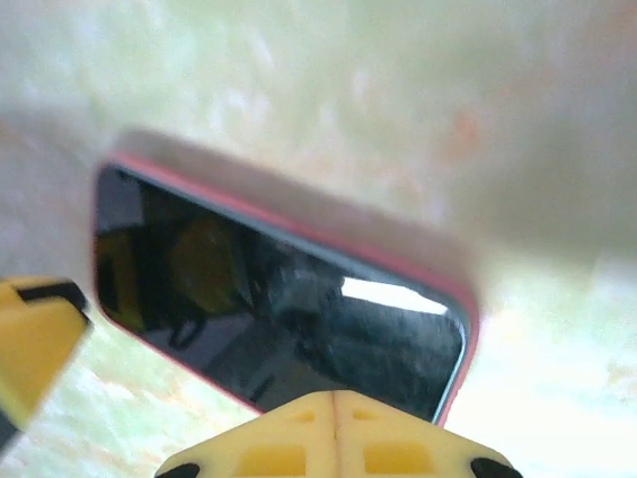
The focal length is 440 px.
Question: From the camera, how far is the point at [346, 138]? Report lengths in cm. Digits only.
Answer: 13.8

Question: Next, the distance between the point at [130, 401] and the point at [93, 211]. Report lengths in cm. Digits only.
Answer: 9.3

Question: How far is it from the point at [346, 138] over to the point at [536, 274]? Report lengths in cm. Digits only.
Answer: 6.9

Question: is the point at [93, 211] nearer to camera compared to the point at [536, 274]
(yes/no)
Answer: no

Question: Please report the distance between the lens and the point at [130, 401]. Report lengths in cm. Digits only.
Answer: 21.2

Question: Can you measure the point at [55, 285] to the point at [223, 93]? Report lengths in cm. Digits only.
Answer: 10.9

